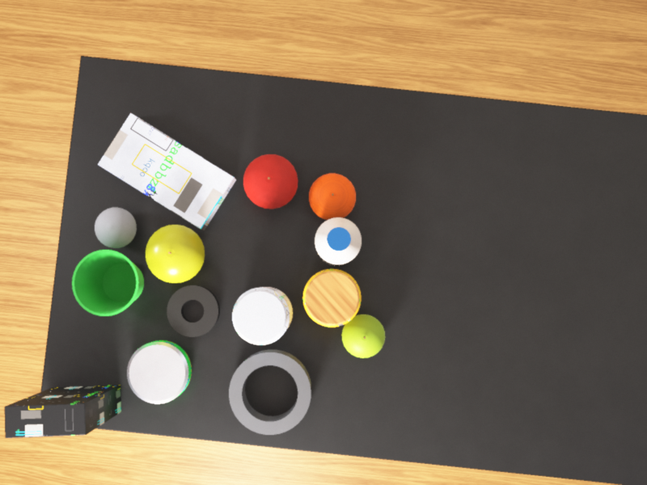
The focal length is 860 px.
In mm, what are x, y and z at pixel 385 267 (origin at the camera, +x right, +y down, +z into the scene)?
(88, 36, 1220)

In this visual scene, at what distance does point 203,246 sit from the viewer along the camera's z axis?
3.879ft

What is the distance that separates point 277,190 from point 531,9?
3.614 feet

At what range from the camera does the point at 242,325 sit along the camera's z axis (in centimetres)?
108.2

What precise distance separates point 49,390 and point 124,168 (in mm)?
322

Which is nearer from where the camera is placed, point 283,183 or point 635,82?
point 283,183

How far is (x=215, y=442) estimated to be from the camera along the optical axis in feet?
6.39

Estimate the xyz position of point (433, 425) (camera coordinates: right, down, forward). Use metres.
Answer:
(0.154, 0.258, 1.210)

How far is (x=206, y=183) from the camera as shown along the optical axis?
1.19m

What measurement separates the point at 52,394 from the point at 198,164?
36.4 centimetres

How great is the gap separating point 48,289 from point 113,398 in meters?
0.87

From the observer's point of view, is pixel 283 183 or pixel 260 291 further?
pixel 283 183

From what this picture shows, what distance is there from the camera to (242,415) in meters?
1.16

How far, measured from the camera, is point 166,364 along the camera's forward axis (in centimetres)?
117.9

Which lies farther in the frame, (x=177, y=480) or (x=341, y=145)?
(x=177, y=480)

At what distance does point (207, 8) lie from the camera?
6.537 ft

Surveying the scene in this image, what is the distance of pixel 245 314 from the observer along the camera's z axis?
42.64 inches
